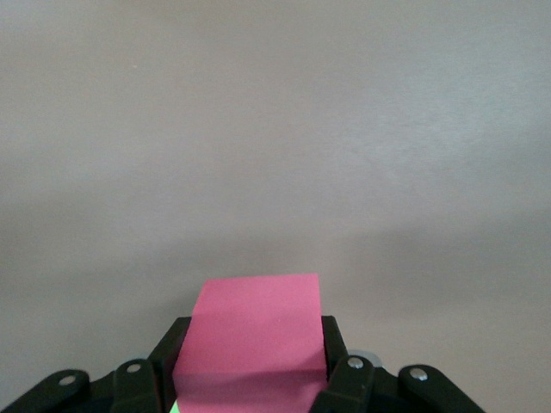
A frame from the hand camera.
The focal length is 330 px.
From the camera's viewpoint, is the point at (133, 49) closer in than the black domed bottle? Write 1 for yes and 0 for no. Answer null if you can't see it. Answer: null
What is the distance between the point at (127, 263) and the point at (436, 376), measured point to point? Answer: Around 12.0in.
